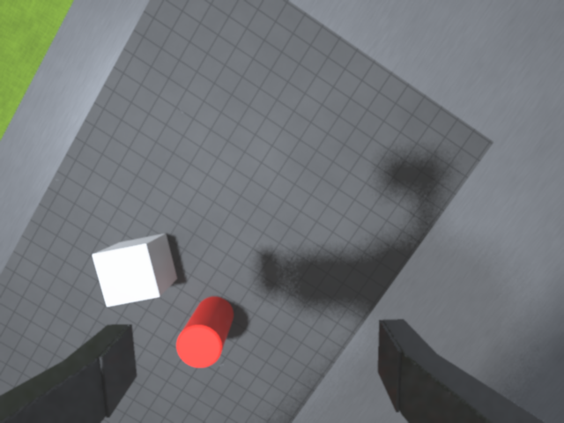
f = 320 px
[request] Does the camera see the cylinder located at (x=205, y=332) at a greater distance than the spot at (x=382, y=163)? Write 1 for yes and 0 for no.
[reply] 0
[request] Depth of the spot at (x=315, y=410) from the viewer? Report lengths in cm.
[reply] 28.4
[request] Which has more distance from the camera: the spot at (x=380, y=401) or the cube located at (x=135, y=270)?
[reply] spot at (x=380, y=401)
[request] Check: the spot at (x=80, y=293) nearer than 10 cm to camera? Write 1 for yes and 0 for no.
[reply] 0
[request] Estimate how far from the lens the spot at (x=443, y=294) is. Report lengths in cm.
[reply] 26.9
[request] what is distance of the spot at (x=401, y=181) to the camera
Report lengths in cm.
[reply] 25.7
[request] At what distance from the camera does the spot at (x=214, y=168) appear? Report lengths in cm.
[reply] 25.7
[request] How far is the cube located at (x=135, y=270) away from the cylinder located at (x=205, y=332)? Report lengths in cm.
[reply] 6.6
